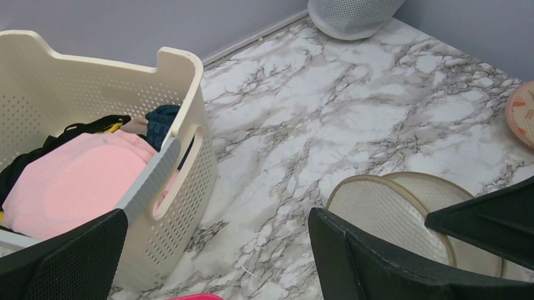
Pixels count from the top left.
### please estimate depth for the fabric at (71, 186)
I need it in mm. Number only.
352

### sideways offset the fabric at (71, 186) vs gripper
I need it in mm. Number only. Count left as positive.
174

